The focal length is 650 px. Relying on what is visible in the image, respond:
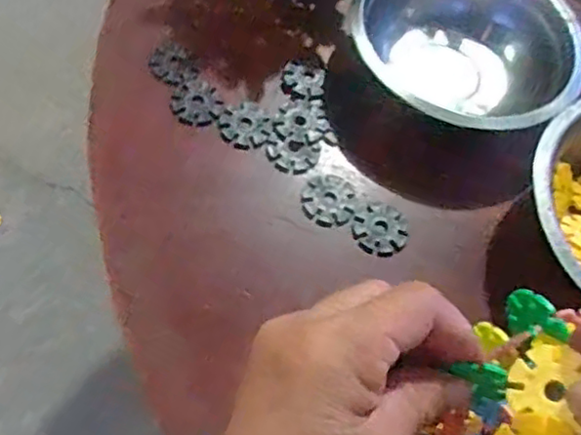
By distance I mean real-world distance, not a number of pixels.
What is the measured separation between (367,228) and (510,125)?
101 mm

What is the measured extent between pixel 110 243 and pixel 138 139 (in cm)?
6.5

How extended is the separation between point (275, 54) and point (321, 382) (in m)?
0.264

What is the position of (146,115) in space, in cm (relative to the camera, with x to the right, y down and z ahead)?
(-8.4, -6.0, 37.5)

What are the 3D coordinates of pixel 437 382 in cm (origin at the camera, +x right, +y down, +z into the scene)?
(5.3, 6.0, 23.6)

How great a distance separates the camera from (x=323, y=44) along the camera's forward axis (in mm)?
426

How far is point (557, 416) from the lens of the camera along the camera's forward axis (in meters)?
0.226

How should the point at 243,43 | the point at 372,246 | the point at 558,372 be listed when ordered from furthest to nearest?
the point at 243,43
the point at 372,246
the point at 558,372

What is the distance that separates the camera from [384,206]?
1.235ft

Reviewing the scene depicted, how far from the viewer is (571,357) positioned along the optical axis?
0.232 metres

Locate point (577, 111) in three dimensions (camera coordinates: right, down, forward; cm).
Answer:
(16.1, -6.0, 37.2)

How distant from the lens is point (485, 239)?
380 mm

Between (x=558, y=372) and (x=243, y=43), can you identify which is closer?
(x=558, y=372)

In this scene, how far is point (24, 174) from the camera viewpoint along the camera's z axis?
92.6 centimetres

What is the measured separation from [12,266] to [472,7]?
701 millimetres

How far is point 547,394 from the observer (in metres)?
0.232

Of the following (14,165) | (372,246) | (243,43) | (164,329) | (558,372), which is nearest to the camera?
(558,372)

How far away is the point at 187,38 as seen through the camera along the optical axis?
406 millimetres

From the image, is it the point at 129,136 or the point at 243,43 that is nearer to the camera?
the point at 129,136

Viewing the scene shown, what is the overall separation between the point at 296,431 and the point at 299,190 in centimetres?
19.2

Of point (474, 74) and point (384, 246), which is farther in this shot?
point (474, 74)

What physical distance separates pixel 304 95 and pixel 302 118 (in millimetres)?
19

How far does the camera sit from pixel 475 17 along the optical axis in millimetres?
421
